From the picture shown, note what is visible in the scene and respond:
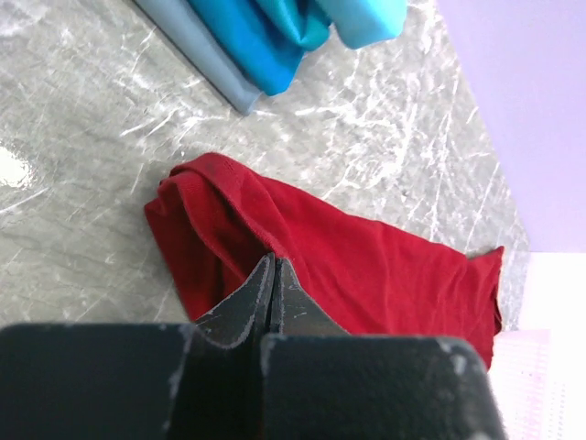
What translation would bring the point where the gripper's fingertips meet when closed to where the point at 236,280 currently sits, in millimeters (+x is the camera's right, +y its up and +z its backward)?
(-28, -18, -75)

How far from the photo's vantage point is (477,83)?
58.8 centimetres

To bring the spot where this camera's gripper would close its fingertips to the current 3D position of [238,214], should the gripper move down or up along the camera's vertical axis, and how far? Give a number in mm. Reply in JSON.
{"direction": "up", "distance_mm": 22}

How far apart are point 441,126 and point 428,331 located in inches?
11.34

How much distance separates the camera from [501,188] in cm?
71.9

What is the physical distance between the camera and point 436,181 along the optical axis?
501mm

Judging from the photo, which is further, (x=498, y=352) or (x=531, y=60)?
(x=498, y=352)

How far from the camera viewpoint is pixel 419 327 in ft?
1.454

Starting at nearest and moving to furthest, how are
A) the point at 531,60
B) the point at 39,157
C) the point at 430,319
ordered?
the point at 39,157 → the point at 430,319 → the point at 531,60

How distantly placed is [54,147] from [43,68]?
3.9 centimetres

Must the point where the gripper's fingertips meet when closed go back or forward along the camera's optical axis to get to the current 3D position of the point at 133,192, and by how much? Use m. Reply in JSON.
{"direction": "forward", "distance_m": 0.062}

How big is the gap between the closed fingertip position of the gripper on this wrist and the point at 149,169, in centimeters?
11.7

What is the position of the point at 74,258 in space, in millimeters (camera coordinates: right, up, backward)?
(-116, -19, -189)

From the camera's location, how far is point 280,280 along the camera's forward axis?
0.373ft

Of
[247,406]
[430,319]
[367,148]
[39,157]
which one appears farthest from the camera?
[430,319]

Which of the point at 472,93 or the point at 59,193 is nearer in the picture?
the point at 59,193

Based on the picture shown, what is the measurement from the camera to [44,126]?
0.180m

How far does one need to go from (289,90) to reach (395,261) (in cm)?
21.9

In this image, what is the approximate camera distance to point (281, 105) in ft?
0.966

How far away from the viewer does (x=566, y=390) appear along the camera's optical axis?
730 millimetres

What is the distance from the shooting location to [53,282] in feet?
0.599

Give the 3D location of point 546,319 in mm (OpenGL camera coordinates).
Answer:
(590, -225, -822)

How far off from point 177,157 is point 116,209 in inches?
1.99

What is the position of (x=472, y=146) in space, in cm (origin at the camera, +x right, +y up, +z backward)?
(30.7, 12.9, -60.2)

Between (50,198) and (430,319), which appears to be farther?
(430,319)

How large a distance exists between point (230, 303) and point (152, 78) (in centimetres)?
18.0

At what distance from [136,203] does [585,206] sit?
0.863 meters
